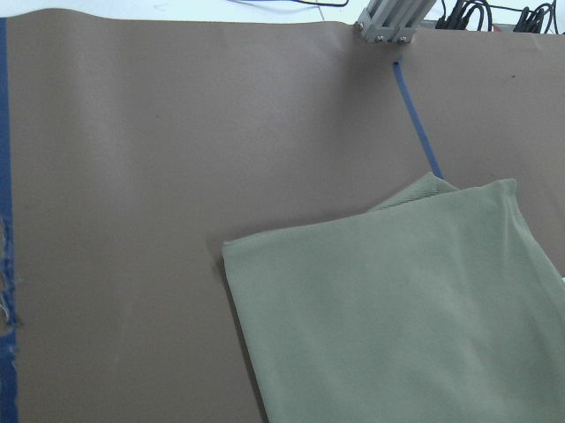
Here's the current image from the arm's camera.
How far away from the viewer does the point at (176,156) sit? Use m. 0.373 m, roughly.
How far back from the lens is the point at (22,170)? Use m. That's 0.328 m.
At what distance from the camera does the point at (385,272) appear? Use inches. Somewhere near 15.4 in.
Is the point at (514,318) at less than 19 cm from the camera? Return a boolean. false
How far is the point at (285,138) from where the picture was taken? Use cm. I'd estimate 41.7 cm.
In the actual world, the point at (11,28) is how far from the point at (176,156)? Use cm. Best guess: 19.0 cm.
